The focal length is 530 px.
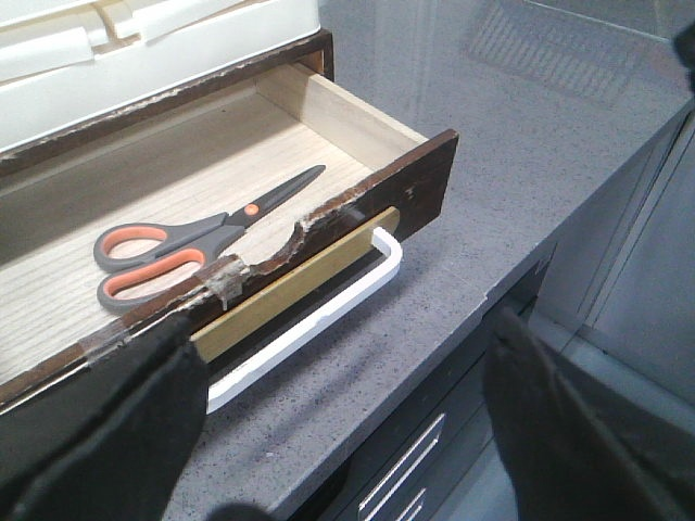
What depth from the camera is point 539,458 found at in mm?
88

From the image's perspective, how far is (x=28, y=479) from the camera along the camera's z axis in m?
0.062

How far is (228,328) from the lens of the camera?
0.921ft

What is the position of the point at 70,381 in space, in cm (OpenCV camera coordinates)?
(-11.5, 6.0, 22.2)

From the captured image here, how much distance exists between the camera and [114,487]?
77 millimetres

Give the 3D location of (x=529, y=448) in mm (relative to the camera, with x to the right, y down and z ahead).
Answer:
(31, 36, 91)

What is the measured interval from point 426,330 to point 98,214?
11.00 inches

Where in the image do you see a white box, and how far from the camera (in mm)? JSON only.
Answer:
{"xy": [164, 45], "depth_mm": 336}

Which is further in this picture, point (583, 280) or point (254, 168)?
point (583, 280)

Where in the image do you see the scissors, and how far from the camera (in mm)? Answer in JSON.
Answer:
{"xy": [186, 244], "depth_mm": 367}

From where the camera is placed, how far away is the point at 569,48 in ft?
2.742

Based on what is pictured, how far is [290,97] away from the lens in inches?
18.43

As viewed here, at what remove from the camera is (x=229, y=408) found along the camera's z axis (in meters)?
0.416

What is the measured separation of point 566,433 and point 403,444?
55.8 cm

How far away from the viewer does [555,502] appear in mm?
83

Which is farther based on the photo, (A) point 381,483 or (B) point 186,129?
(A) point 381,483

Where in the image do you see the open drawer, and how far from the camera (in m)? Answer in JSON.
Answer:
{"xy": [426, 179], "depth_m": 0.359}

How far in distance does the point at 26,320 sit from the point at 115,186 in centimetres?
12.6

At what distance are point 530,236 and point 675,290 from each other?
712mm

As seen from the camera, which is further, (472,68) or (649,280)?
(649,280)
